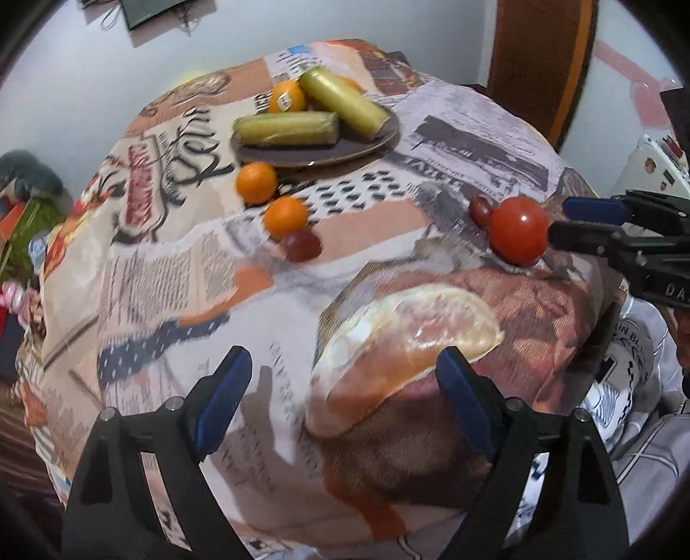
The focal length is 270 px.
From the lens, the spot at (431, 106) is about 30.4 centimetres away.
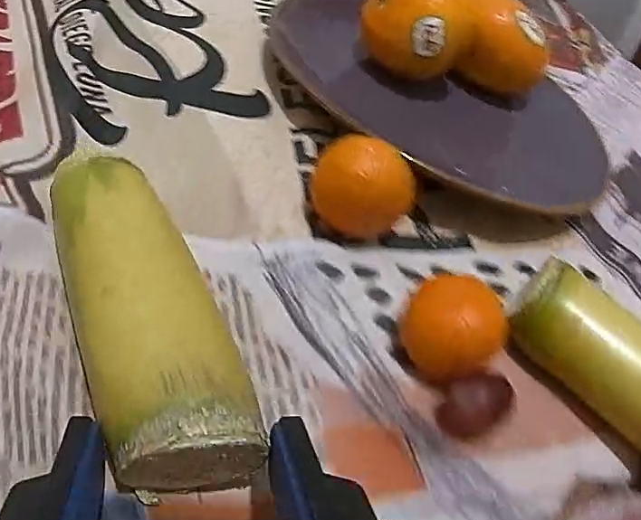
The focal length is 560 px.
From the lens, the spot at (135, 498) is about 11.9 centimetres away.
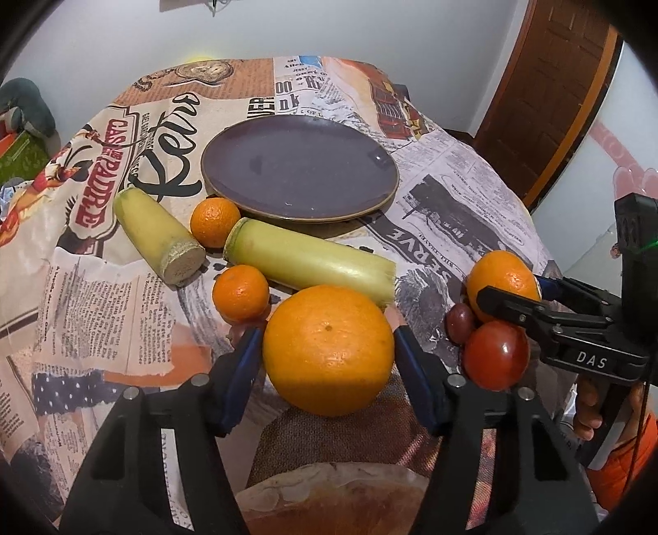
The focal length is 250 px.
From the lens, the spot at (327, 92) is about 37.1 centimetres away.
